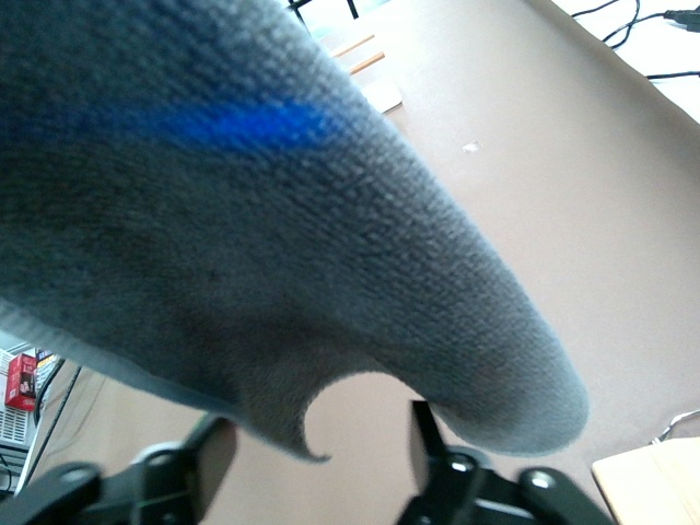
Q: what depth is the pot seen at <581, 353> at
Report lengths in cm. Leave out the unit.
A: Not in this picture
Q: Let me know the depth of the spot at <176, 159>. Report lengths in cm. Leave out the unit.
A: 8.4
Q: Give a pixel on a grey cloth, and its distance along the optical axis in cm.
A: <273, 219>, 9.2 cm
